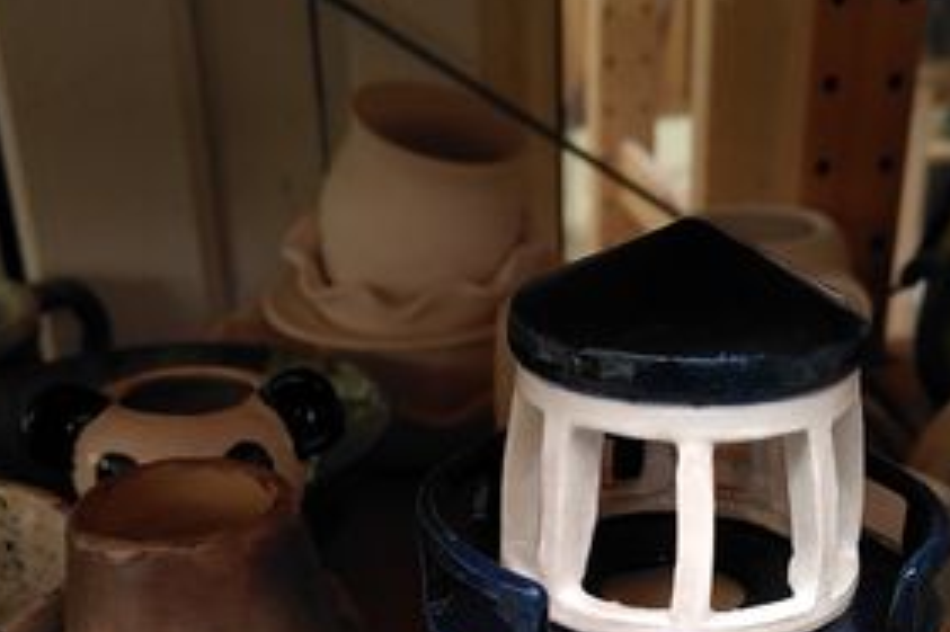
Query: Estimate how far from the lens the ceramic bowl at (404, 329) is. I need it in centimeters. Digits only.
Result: 98.8
